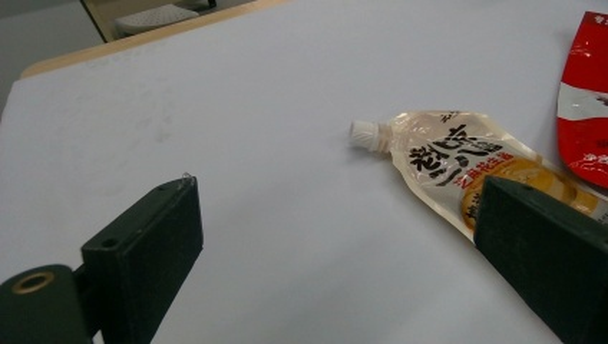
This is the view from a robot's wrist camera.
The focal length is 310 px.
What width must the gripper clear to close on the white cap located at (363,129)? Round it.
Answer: About 2 cm
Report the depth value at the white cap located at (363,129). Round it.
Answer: About 21 cm
